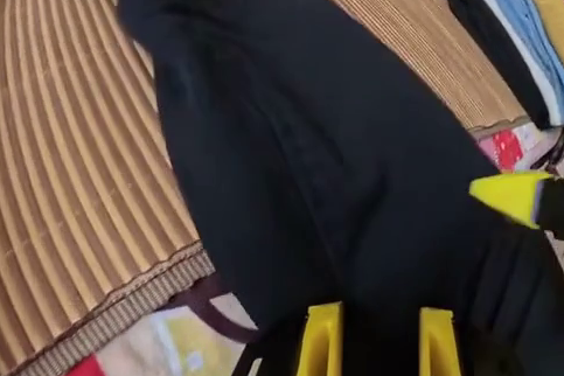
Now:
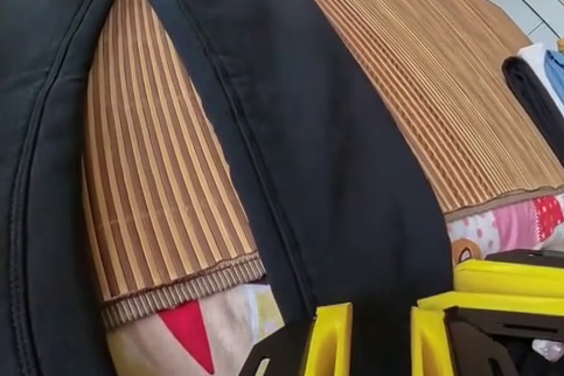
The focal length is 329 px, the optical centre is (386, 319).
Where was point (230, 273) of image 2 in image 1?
[125, 306]
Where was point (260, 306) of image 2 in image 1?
[177, 339]
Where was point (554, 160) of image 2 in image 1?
[506, 90]
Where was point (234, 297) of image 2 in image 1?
[139, 336]
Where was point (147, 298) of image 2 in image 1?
[31, 371]
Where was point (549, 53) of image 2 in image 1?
out of view
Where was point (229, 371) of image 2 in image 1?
out of view
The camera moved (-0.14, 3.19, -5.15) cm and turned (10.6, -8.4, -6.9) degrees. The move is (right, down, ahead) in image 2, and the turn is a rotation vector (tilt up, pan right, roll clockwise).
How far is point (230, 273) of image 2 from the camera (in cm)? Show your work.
Match in image 1: (125, 306)
Lens distortion: too large to triangulate
Depth ~ 18.2 cm
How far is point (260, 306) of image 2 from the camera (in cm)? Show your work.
Match in image 1: (177, 339)
Lens distortion: too large to triangulate
Depth ~ 19.6 cm
